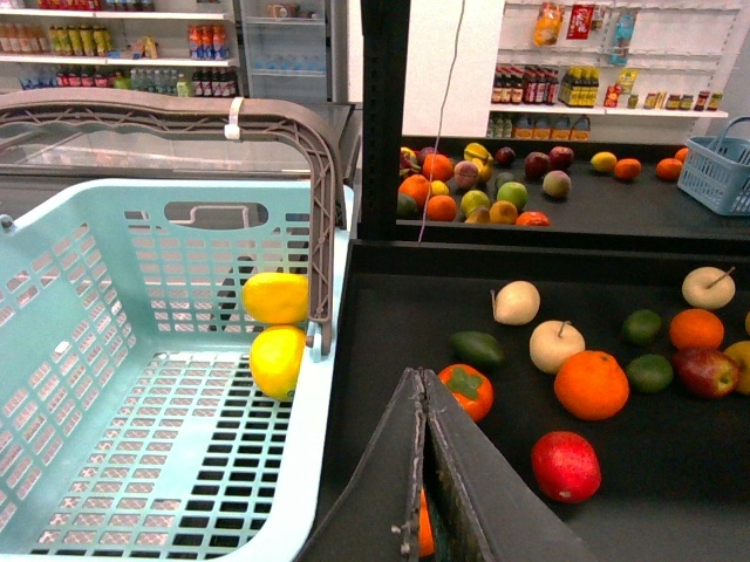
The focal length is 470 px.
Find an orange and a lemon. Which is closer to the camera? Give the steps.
Orange: pixel (592, 389), depth ~ 62.6 cm
Lemon: pixel (277, 348), depth ~ 44.1 cm
Comparison: 44.1 < 62.6
Answer: lemon
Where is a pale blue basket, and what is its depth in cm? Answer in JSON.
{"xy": [144, 447], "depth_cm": 41.6}
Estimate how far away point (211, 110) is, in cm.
25.0
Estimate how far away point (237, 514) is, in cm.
36.7
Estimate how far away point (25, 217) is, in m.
0.395
